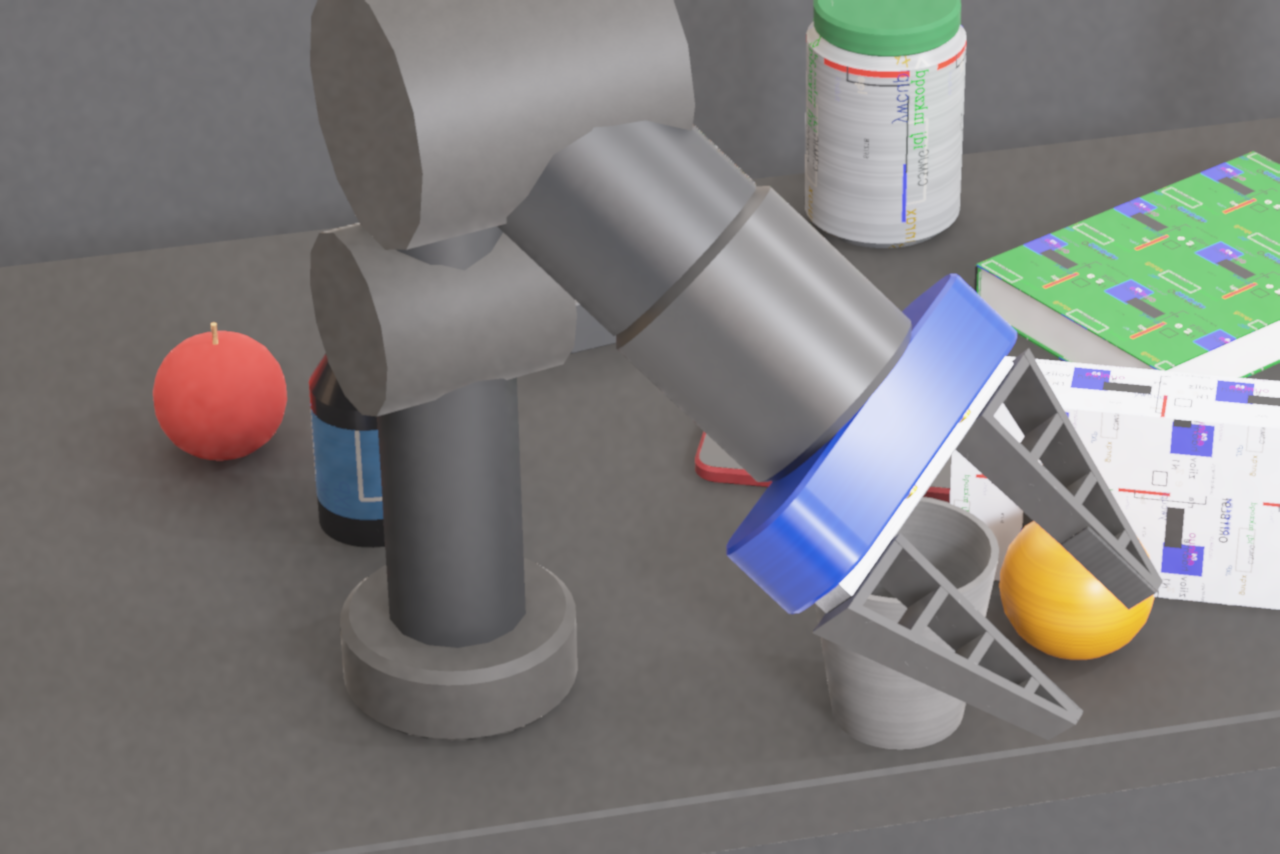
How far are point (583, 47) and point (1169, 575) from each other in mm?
655

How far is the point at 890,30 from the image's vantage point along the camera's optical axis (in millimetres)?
1740

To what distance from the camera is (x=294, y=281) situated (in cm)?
178.6

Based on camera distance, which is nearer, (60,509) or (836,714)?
(836,714)

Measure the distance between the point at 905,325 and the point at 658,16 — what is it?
0.356ft

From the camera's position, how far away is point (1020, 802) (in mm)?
1466

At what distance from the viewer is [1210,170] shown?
5.966 ft

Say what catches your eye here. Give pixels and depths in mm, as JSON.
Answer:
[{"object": "book", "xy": [1156, 278], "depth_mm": 1726}]

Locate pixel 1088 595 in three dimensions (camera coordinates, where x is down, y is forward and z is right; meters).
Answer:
(0.069, 1.468, 0.184)

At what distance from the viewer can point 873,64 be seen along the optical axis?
1.75 meters

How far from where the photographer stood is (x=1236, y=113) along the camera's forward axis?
2.15m

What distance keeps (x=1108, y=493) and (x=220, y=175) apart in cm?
108.3

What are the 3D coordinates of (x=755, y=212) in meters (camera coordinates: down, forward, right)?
(-0.058, 0.964, 0.031)

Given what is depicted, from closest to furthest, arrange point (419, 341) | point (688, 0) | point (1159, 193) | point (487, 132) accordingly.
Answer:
1. point (487, 132)
2. point (419, 341)
3. point (1159, 193)
4. point (688, 0)

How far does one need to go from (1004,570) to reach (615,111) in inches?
22.84

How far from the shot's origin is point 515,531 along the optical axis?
1449 millimetres

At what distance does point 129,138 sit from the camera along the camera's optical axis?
199.9cm

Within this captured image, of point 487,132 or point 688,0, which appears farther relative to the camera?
point 688,0
